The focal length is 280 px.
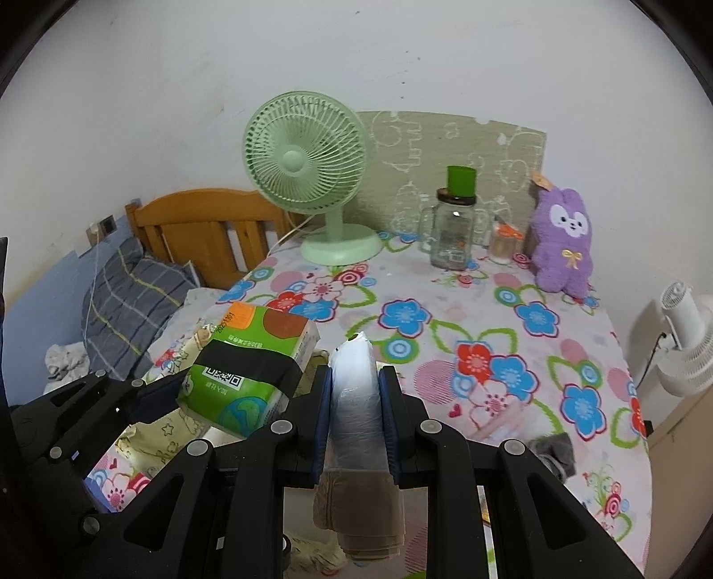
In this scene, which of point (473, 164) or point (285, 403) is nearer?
point (285, 403)

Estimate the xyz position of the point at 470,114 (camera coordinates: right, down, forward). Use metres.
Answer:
(0.228, -0.375, 0.406)

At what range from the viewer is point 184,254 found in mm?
913

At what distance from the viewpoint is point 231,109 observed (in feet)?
1.763

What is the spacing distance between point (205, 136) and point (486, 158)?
0.750 m

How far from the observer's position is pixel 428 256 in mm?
528

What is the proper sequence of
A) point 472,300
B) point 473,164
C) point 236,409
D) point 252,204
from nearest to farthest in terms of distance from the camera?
point 236,409
point 472,300
point 473,164
point 252,204

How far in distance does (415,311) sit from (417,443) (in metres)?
0.332

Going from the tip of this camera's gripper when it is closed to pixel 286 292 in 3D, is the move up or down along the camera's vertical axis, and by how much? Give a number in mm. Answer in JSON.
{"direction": "up", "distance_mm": 58}

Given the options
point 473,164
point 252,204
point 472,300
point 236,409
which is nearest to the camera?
point 236,409

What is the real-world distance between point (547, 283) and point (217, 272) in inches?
38.43

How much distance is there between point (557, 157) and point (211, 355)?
2.089ft

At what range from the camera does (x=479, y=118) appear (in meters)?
0.404

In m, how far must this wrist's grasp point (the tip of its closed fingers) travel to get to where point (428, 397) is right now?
0.183

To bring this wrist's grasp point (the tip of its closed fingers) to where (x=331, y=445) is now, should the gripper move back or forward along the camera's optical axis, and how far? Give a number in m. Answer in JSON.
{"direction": "back", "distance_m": 0.032}

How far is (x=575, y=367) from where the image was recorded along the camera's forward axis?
27.9cm

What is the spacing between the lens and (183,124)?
0.596m

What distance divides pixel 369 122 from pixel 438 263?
0.335m

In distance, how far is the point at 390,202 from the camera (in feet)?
1.932

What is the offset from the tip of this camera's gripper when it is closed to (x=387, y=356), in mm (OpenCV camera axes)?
(39, 26, 203)

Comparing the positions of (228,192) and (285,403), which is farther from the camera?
(228,192)

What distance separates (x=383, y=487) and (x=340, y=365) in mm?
54

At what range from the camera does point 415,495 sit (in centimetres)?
19.7

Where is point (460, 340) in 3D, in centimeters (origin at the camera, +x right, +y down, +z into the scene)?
(14.2, 4.6, 34.4)

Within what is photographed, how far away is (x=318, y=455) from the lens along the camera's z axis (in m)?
0.071

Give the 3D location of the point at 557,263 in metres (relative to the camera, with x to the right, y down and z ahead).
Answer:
(0.361, -0.074, 0.386)

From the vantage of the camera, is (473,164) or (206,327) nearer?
(206,327)
